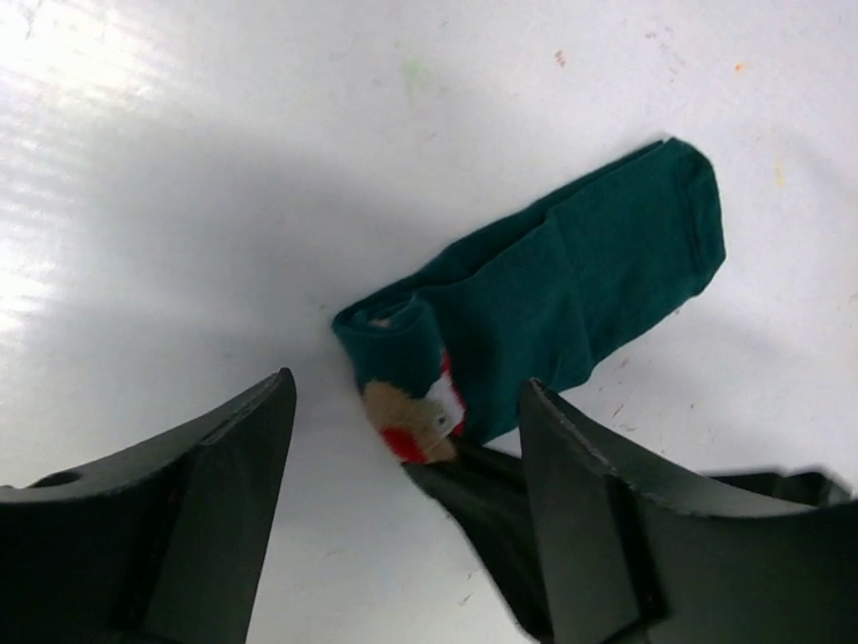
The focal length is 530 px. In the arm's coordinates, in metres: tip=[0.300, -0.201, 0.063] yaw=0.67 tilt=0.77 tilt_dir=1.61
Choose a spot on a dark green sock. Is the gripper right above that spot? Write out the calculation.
Dark green sock: at (577, 289)
Where the gripper would land: (360, 352)
Gap right in the image ≈ 0.105 m
Gap up in the image ≈ 0.010 m
Image right, in the arm's axes = (cos(yaw), sin(yaw)) = (cos(0.67), sin(0.67)) = (0.784, 0.621)
Image up, in the arm's axes = (-sin(yaw), cos(yaw)) = (-0.621, 0.784)
Move = gap right × image right + gap up × image up = 0.105 × (0.784, 0.621) + 0.010 × (-0.621, 0.784) = (0.076, 0.073) m
Goal = tip + move = (0.300, -0.201) + (0.076, 0.073) = (0.376, -0.128) m
Distance to move = √(0.076² + 0.073²) = 0.105 m
Lined up (within 0.02 m)? 0.105 ≥ 0.02, so no
